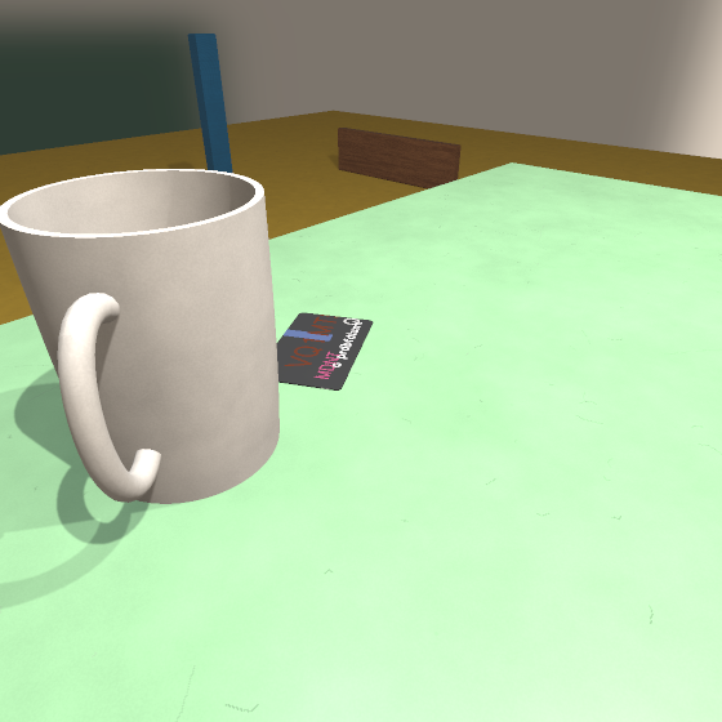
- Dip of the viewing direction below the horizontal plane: 32°
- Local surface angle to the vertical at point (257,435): 3°
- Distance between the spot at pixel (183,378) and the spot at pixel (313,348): 6 inches
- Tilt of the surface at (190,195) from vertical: 0°
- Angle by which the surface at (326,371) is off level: 0°
